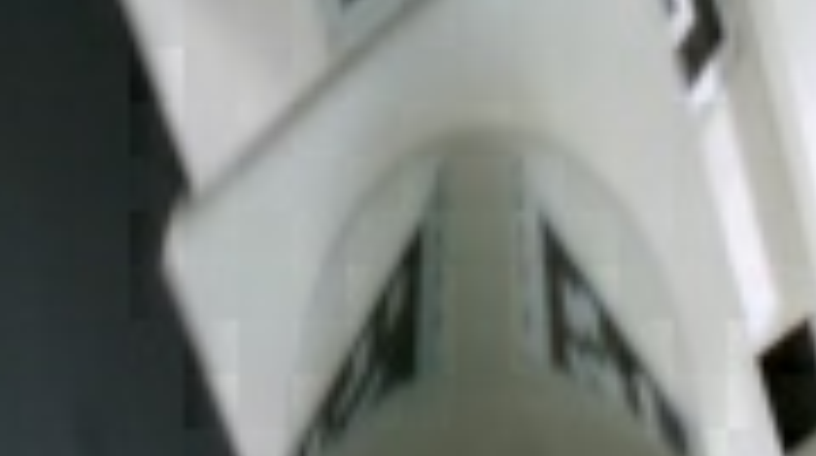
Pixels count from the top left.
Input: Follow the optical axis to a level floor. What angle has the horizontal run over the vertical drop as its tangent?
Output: about 21 degrees
